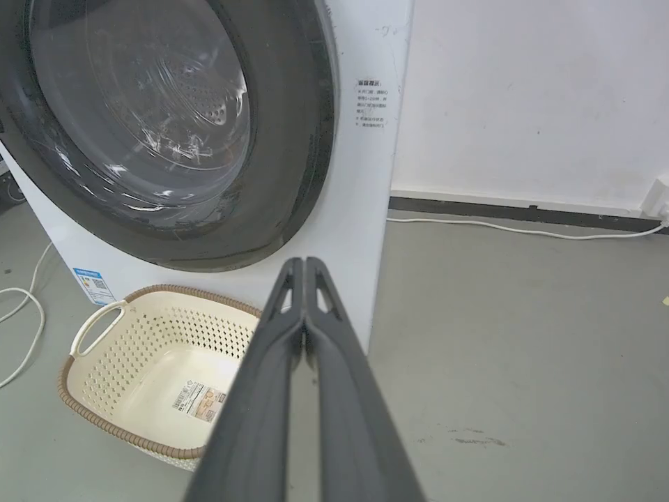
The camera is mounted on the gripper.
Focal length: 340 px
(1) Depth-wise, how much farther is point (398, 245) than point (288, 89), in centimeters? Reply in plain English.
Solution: Just about 61.8 cm.
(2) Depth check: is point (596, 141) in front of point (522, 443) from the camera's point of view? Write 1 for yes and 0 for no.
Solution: 0
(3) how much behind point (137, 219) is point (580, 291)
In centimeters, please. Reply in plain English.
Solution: Roughly 33.9 cm.
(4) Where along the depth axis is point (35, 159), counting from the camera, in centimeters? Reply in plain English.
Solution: Looks like 43.5 cm.
